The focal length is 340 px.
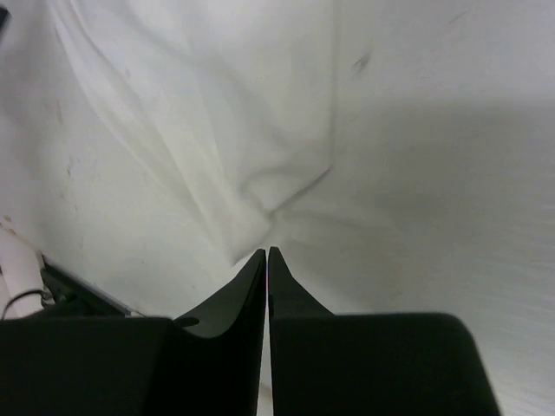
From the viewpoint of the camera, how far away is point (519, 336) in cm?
11.5

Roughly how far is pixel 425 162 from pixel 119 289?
0.280 m

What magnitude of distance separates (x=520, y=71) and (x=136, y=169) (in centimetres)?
21.2

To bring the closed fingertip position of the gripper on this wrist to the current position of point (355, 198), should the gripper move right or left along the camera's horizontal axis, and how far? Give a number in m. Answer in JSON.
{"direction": "right", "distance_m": 0.036}

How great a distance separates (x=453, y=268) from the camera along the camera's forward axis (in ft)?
0.400

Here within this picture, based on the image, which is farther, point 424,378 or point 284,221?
point 284,221

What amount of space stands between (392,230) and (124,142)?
0.605ft

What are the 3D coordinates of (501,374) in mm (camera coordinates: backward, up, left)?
(-122, -60, -81)

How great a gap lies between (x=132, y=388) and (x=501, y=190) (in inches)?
4.51

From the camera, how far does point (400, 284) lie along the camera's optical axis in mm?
136

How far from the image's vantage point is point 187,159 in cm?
19.3

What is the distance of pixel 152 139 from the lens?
20.8 centimetres

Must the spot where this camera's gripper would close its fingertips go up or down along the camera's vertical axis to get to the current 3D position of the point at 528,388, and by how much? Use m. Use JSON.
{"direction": "down", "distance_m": 0.043}

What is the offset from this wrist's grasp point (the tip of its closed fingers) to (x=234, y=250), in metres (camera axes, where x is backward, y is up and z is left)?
(-0.042, -0.003, 0.020)

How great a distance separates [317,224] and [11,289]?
62.4 centimetres

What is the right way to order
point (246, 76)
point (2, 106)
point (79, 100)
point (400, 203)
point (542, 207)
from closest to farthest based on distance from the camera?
point (542, 207)
point (400, 203)
point (246, 76)
point (79, 100)
point (2, 106)

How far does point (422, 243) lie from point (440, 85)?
0.055 metres

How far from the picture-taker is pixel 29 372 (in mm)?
31

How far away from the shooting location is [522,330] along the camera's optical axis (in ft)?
0.374

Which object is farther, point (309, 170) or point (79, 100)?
point (79, 100)

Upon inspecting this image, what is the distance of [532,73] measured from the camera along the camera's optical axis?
0.093 meters

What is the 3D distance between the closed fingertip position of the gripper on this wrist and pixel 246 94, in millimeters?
73

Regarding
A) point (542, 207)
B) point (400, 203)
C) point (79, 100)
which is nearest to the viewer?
point (542, 207)

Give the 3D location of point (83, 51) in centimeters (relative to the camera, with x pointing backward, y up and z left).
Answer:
(-22.6, 10.7, 13.1)

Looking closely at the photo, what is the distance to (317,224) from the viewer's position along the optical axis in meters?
0.152

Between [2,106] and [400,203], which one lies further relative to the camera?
[2,106]

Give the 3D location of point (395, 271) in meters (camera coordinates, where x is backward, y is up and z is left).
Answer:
(-0.136, -0.024, -0.046)
